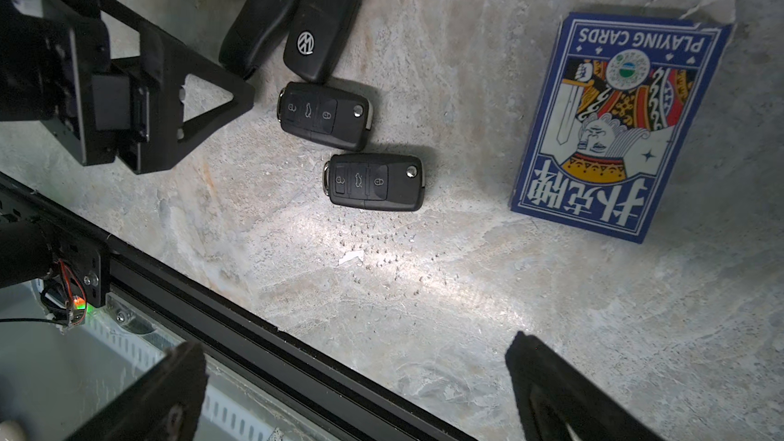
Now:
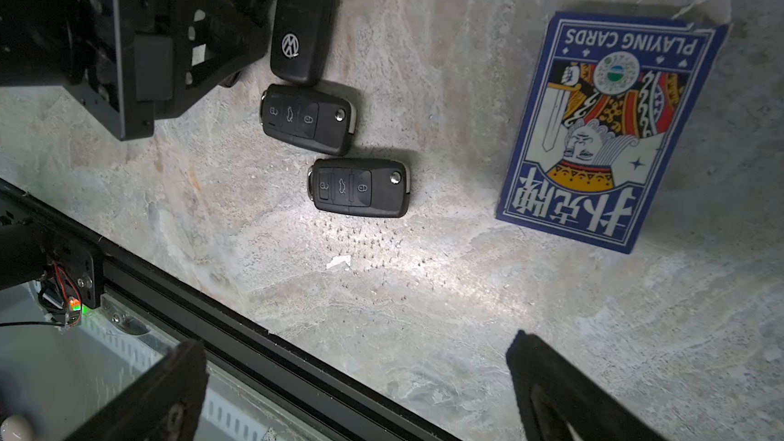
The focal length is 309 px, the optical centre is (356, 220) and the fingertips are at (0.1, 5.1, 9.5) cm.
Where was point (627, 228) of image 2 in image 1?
[639, 218]
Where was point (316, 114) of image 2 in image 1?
[334, 109]
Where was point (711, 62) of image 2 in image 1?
[717, 59]
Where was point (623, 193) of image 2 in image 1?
[636, 183]
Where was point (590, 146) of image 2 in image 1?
[603, 139]
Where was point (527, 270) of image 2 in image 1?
[540, 263]
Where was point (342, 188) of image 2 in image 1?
[359, 182]
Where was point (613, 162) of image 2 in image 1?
[626, 154]
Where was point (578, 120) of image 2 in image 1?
[591, 114]
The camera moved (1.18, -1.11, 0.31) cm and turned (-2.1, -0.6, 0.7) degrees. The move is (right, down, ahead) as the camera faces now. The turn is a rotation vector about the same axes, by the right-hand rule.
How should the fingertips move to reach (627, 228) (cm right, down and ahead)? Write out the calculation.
Match in image 1: (639, 218)
Lens distortion: small
With the camera's turn undone = (639, 218) rotated by (2.1, 0.6, -0.7) degrees = (645, 203)
Parallax in y = 203 - 228 = -25 px
Pixels from centre = 203 - 220 = -17 px
Depth = (focal length * move down - pixels from centre * move ahead) / parallax = (309 * (-1.11) - (-17) * 0.31) / (-25) = (-342.99 - (-5.27)) / (-25) = -337.72 / (-25) = 13.5 cm
Right of the camera = (x - centre x) * depth / focal length = (627 - 356) * 13.5 / 309 = 11.8 cm
Down from the camera = (y - centre y) * depth / focal length = (228 - 220) * 13.5 / 309 = 0.3 cm
From the fingertips = (right, down, depth) - fingertips = (11.8, 0.3, 13.5) - (0.1, 5.1, 9.5) = (11.7, -4.8, 4.0) cm
Would the fingertips close on that exact spot? no
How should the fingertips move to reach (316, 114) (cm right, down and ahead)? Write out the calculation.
Match in image 1: (334, 109)
Lens distortion: small
With the camera's turn undone = (334, 109) rotated by (2.1, 0.6, -0.7) degrees = (336, 96)
Parallax in x = 336 - 316 = 20 px
Pixels from centre = 336 - 356 = -20 px
Depth = (focal length * move right - pixels from centre * move ahead) / parallax = (309 * 1.18 - (-20) * 0.31) / 20 = (364.62 - (-6.2)) / 20 = 370.82 / 20 = 18.5 cm
Right of the camera: about -2.4 cm
Down from the camera: about -6.0 cm
From the fingertips = (right, down, depth) - fingertips = (-2.4, -6.0, 18.5) - (0.1, 5.1, 9.5) = (-2.5, -11.1, 9.0) cm
Would the fingertips close on that exact spot? no
